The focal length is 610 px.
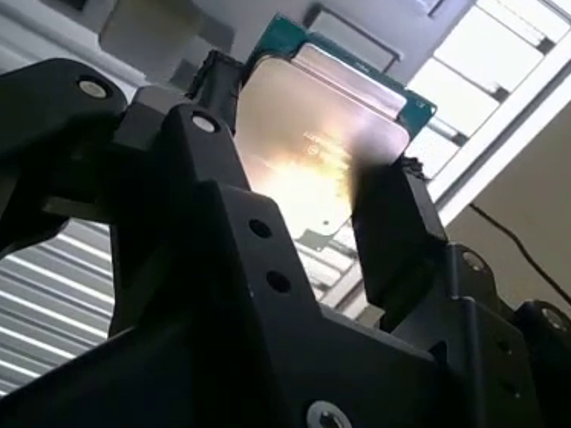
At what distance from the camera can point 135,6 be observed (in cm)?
20.0

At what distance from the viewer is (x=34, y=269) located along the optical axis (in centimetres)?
46.8

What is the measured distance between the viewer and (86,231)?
44.6cm

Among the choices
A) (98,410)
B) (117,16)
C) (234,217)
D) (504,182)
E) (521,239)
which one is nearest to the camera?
(98,410)

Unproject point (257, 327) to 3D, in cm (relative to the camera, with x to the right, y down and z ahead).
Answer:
(-0.3, 1.3, 7.0)

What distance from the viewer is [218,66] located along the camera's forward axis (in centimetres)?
13.6

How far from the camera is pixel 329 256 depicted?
0.461m

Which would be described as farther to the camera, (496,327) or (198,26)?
(198,26)

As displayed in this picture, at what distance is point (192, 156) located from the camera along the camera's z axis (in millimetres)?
97

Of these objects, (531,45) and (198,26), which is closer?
(198,26)

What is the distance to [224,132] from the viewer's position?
0.354 feet

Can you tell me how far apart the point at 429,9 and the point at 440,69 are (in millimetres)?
48

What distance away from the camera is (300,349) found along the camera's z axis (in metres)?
0.071

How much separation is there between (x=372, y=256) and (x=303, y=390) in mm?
80

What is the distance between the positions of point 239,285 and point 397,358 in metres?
0.027

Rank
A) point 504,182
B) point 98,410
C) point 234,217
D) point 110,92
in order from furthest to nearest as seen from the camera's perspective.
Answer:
point 504,182 > point 110,92 > point 234,217 > point 98,410

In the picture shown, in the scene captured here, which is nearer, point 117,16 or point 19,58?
point 117,16

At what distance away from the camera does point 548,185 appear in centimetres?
139.1

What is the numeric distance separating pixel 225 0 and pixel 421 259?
253 millimetres

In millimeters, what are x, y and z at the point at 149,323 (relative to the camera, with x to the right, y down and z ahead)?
(-17, 14, 78)

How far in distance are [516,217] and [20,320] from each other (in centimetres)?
122.3

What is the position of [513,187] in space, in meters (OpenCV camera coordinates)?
(0.527, -0.063, 1.395)

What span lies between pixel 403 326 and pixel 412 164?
0.157 ft
